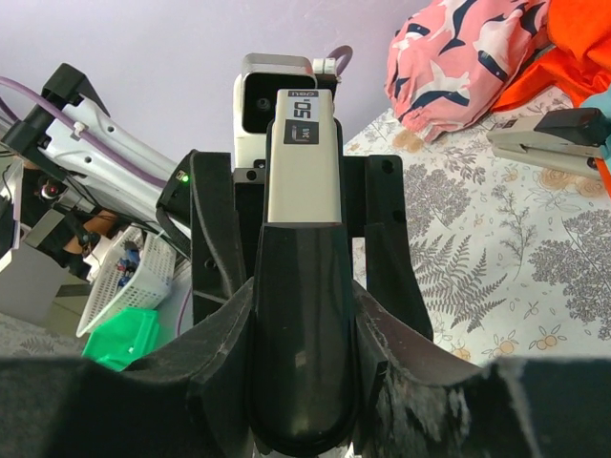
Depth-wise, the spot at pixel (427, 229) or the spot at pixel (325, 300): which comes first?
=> The spot at pixel (325, 300).
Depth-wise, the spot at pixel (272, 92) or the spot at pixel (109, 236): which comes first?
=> The spot at pixel (272, 92).
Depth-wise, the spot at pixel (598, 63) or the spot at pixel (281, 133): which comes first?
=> The spot at pixel (281, 133).
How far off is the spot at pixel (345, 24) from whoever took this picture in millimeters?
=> Around 719 millimeters.
